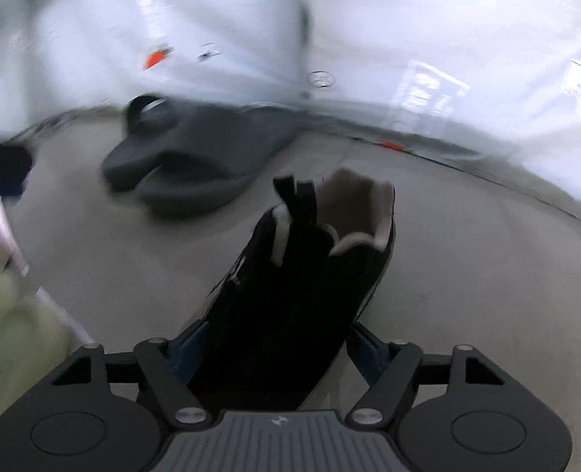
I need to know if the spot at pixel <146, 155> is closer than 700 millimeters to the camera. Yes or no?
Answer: Yes.
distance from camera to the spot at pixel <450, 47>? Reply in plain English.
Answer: Estimated at 295 millimeters.
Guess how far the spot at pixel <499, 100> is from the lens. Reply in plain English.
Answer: Around 308 millimeters.
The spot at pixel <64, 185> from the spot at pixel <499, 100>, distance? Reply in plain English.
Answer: Just about 656 millimeters.
